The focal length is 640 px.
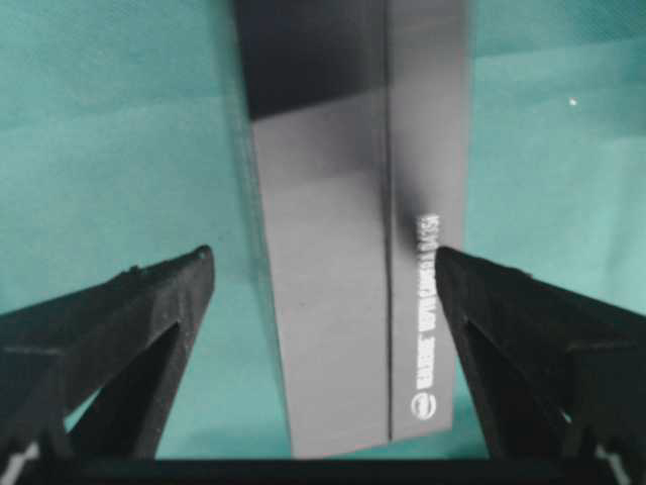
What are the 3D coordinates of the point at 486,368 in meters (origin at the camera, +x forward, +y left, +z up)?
(0.135, -0.036, -0.027)

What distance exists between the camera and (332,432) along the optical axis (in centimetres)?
19.9

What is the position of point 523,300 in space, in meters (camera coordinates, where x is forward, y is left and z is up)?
(0.116, -0.038, -0.011)

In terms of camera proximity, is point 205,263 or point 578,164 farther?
point 578,164

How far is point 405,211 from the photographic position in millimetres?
159

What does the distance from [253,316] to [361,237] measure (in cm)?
12.7

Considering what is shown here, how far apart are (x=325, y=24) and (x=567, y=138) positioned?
160mm

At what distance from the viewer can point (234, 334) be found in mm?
282

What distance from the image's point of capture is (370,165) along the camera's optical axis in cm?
15.1

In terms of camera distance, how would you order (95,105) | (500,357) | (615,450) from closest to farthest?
(615,450)
(500,357)
(95,105)

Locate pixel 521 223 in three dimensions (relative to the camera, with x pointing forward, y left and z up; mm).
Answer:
(276, -90, 6)

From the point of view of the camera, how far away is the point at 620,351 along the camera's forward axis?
93 mm

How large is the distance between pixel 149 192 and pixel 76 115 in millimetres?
38

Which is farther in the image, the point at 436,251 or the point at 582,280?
the point at 582,280

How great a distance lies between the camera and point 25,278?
24.9 cm

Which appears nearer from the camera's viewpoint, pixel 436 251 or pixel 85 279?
pixel 436 251

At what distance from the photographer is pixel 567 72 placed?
0.242m

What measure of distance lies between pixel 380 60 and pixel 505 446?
8.2 cm

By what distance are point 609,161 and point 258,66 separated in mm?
189

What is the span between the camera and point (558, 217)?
27.8cm

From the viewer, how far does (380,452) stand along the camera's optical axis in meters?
0.338

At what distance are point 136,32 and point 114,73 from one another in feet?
0.052

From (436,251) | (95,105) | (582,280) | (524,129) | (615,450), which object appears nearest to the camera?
(615,450)
